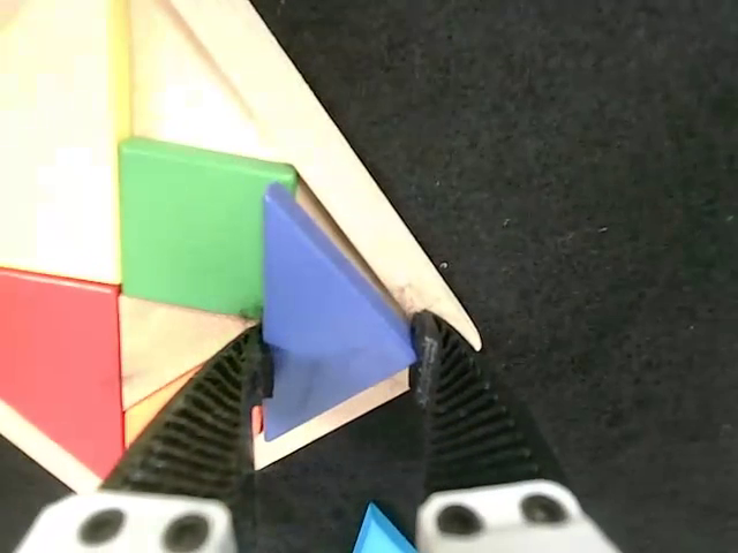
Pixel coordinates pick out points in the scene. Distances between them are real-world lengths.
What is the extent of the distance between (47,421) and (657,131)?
174 mm

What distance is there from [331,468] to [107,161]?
10.6 centimetres

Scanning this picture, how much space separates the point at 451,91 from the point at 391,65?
0.014 meters

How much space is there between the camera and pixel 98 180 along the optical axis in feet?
0.386

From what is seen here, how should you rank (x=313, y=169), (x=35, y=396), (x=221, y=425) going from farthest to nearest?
(x=35, y=396) → (x=313, y=169) → (x=221, y=425)

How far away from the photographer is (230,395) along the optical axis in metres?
0.103

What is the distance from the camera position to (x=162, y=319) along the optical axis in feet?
0.440

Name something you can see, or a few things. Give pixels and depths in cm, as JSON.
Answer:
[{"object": "blue triangle", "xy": [324, 324], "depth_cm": 12.1}, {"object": "green square", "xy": [186, 230], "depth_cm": 12.3}]

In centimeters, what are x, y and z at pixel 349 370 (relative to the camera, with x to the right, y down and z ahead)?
(-0.3, 2.4, 12.5)

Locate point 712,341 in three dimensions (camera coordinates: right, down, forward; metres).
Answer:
(0.095, 0.020, 0.143)

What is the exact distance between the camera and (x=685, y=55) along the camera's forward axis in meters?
0.113

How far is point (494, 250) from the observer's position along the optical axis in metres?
0.130

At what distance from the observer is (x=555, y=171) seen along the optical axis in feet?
0.402

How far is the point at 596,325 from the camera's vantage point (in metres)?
0.141

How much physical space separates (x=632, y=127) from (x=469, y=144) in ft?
0.120

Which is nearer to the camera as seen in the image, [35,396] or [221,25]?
[221,25]

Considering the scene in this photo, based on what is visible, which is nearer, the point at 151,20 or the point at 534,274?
the point at 151,20

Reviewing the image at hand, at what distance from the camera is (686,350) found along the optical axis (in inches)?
5.69
